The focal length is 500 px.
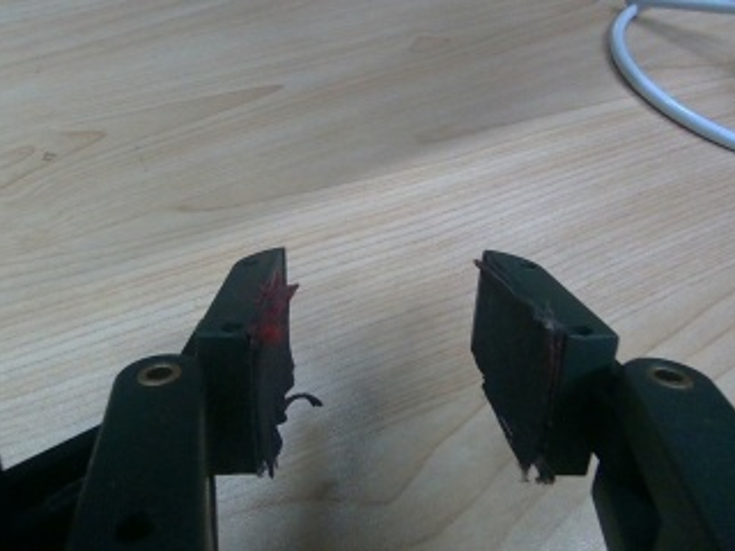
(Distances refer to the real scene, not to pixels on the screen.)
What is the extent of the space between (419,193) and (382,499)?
0.099 meters

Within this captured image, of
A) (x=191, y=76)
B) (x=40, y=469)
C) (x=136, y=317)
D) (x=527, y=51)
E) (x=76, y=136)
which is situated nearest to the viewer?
(x=40, y=469)

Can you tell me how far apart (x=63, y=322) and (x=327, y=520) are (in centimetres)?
9.1

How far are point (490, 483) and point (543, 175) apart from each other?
111 millimetres

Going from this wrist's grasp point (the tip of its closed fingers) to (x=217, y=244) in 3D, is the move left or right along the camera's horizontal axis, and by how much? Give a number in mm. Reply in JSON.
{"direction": "left", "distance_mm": 51}

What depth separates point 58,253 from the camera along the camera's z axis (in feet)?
0.490

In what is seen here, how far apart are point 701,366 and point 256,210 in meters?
0.139

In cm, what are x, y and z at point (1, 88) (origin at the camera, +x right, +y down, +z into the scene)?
(-15.1, -7.7, 19.5)

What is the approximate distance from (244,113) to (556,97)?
0.420ft

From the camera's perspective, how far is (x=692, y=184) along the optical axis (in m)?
0.184

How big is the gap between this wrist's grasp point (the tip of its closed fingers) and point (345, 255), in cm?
4.5

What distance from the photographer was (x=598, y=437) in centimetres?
7.7

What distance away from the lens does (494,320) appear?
9.6 centimetres

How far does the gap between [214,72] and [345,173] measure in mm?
83

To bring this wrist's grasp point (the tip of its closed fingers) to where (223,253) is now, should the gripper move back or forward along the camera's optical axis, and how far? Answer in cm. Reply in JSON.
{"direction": "forward", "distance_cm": 4.1}

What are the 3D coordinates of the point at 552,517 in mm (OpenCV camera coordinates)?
(42, 55, 115)

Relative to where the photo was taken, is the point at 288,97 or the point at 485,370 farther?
the point at 288,97

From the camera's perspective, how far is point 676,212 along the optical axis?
0.175 m

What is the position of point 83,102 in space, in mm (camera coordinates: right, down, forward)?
(-114, -70, 193)

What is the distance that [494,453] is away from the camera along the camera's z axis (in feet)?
0.404

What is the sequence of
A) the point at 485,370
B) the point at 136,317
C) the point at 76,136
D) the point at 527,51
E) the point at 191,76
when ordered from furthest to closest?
the point at 527,51 > the point at 191,76 > the point at 76,136 > the point at 136,317 > the point at 485,370

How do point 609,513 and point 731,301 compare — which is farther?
point 731,301

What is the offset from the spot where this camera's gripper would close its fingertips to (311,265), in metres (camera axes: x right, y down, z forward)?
(-0.021, -0.005, 0.041)

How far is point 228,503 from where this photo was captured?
0.112 m

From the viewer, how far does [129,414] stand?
2.39 inches

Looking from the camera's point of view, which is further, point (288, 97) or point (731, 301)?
point (288, 97)

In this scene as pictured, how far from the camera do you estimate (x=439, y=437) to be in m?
0.124
